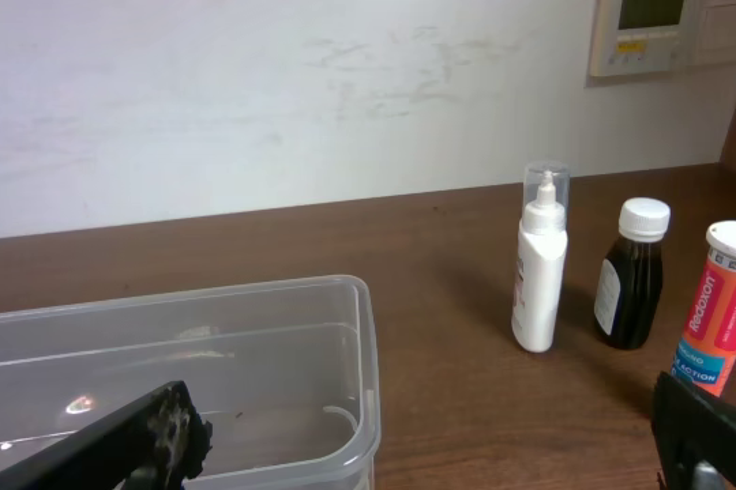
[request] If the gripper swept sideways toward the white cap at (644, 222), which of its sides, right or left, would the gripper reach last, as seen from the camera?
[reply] right
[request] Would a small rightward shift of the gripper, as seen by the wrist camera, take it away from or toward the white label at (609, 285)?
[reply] toward
